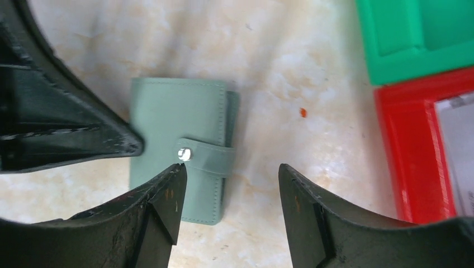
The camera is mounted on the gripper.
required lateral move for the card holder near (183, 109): left
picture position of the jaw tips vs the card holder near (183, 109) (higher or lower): lower
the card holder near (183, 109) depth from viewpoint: 171 mm
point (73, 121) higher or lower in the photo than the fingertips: higher
